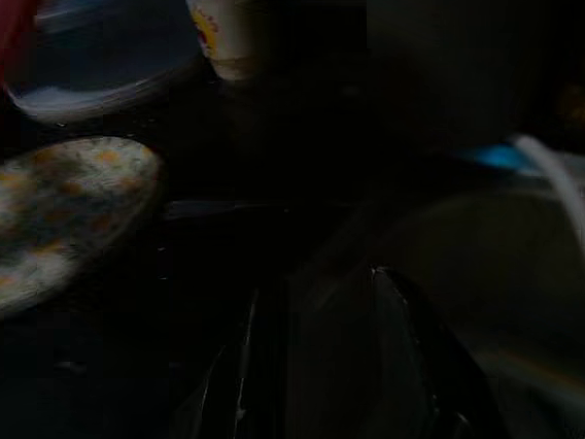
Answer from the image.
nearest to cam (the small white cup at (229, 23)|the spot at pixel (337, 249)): The spot at pixel (337, 249).
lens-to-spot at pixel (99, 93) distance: 0.437 metres.
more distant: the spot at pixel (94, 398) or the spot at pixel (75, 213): The spot at pixel (75, 213).
